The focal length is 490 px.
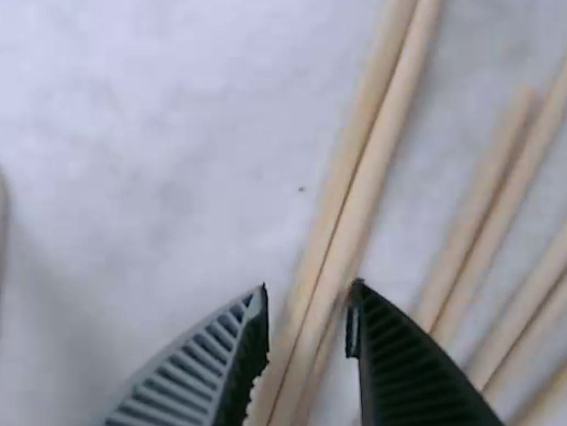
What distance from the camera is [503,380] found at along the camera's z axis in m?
0.133

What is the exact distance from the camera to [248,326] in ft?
0.368

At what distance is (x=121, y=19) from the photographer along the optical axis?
0.118 meters

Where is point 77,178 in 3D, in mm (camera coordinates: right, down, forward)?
(-54, -9, 132)

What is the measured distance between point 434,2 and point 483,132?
31mm

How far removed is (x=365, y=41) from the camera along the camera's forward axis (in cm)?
11.2

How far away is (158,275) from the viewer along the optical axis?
5.40 inches

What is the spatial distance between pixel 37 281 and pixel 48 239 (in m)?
0.014

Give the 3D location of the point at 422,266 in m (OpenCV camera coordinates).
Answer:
(0.036, 0.014, 0.127)

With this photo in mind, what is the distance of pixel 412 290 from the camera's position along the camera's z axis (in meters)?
0.129

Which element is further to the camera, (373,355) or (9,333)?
(9,333)

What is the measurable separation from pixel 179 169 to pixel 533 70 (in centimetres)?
8.7

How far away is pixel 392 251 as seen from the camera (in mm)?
127

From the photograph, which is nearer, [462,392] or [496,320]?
[462,392]

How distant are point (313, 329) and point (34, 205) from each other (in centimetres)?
8.2

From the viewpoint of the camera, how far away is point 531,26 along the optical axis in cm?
10.7

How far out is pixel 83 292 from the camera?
0.142 meters

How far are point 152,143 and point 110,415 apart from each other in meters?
0.065

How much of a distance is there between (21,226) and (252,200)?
0.065m

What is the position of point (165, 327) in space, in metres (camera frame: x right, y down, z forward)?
(-0.034, 0.033, 0.142)
